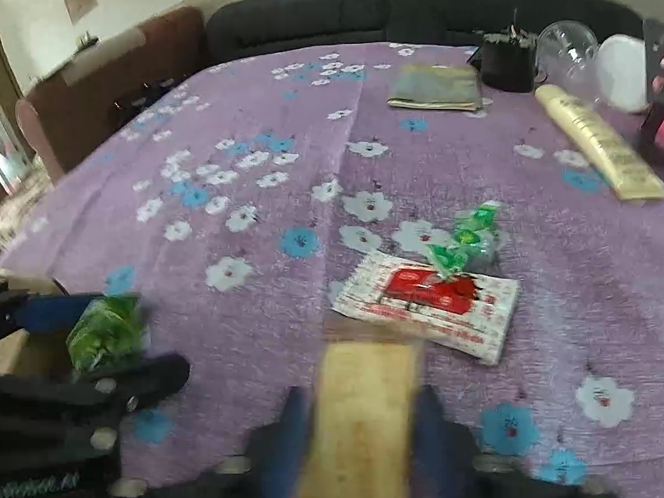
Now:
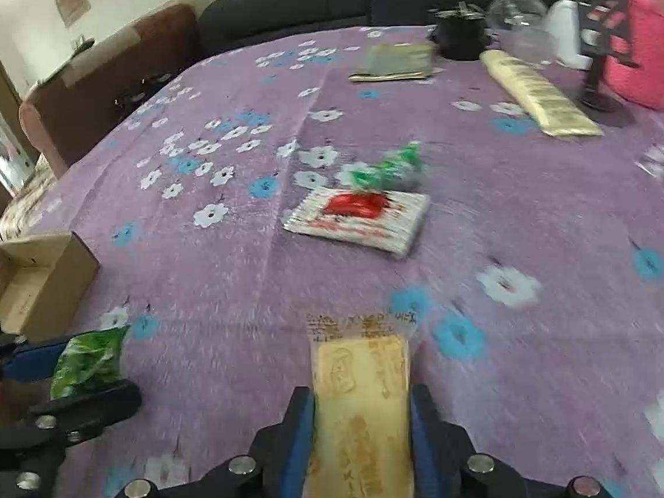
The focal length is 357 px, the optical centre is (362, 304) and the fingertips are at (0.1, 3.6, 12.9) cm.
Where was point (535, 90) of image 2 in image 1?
[603, 141]
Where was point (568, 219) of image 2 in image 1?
[652, 308]
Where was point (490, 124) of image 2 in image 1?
[557, 177]
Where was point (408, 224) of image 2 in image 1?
[501, 323]
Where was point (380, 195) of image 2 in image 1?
[465, 280]
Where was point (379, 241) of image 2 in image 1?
[467, 344]
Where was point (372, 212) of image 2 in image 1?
[455, 303]
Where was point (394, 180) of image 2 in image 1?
[479, 258]
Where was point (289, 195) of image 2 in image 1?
[336, 260]
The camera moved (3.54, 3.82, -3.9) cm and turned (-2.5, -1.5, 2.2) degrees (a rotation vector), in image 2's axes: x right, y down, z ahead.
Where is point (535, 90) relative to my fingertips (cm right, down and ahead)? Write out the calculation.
Match in image 1: (603, 141)
Lens distortion: too large to triangulate
Depth by eye: about 22.3 cm
Right of the camera: about 13.9 cm
Down from the camera: about -17.1 cm
Offset = (right, down, depth) - fingertips = (13.9, -17.1, 22.3) - (0.1, 3.6, 12.9) = (13.8, -20.7, 9.4) cm
Is that point where the fingertips would close? no
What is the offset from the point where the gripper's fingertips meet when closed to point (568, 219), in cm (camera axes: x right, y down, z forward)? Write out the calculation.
Match in image 1: (652, 308)
Lens distortion: too large to triangulate
Depth by eye: about 16.7 cm
Right of the camera: about 11.2 cm
Down from the camera: about -4.6 cm
Offset = (right, down, depth) - fingertips = (11.2, -4.6, 16.7) - (0.1, 3.6, 12.9) = (11.1, -8.2, 3.8) cm
Is that point where the fingertips would close? no
